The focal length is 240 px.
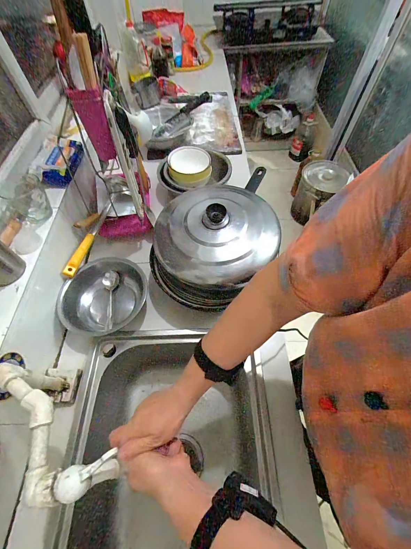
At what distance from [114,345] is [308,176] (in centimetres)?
167.3

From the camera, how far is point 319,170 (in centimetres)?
167.6

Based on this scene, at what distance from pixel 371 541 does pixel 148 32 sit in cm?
203.1

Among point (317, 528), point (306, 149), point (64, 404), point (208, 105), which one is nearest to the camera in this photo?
point (317, 528)

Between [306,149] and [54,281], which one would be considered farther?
[306,149]

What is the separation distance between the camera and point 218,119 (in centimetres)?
110.8

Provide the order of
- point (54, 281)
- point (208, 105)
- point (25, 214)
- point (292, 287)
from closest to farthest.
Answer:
point (292, 287) → point (25, 214) → point (54, 281) → point (208, 105)

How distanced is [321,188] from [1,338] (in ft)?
5.89

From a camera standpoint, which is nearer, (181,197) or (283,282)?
(283,282)

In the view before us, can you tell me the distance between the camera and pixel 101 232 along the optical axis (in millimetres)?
715

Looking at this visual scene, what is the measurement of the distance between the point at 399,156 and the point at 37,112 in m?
0.88

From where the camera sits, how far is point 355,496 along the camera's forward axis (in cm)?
22.7

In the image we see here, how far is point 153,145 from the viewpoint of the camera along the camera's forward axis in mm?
907

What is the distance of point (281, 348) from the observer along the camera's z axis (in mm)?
543

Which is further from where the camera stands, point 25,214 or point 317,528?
point 25,214

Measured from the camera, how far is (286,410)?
50.6 centimetres

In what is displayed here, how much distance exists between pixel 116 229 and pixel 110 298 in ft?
0.76

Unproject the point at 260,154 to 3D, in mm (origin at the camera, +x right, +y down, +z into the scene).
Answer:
(603, -1311, 2612)

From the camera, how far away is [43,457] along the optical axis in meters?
0.31

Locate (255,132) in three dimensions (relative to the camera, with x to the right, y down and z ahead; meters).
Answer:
(0.521, -1.477, 2.494)

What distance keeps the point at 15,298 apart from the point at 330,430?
571 mm

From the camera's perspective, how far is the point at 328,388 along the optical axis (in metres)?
0.28

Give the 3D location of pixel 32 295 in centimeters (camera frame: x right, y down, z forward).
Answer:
(-44.6, 5.5, 61.5)
